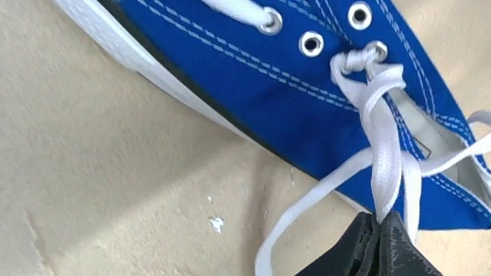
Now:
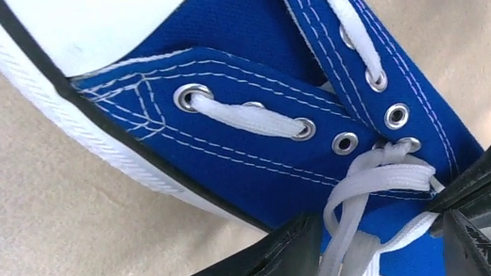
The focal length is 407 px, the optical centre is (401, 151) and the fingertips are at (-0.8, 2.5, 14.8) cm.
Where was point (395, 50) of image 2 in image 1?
out of view
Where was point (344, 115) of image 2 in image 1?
[310, 14]
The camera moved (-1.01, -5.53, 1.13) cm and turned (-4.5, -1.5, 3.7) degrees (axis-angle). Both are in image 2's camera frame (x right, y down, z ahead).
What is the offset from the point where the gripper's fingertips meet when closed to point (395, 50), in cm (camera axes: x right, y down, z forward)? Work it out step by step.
Same point in image 1: out of view, so can't triangulate
Depth by eye ≈ 13.6 cm
Right of the camera = (x − centre x) × depth / focal length = (395 − 401) × 13.6 / 407 = -0.2 cm
Down from the camera = (y − centre y) × depth / focal length = (50 − 151) × 13.6 / 407 = -3.4 cm
Offset = (right, down, depth) − fingertips = (-0.2, -3.4, 13.6) − (-0.8, 2.5, 14.8) = (0.6, -5.9, -1.2) cm
Would closing now pinch that exact spot? no
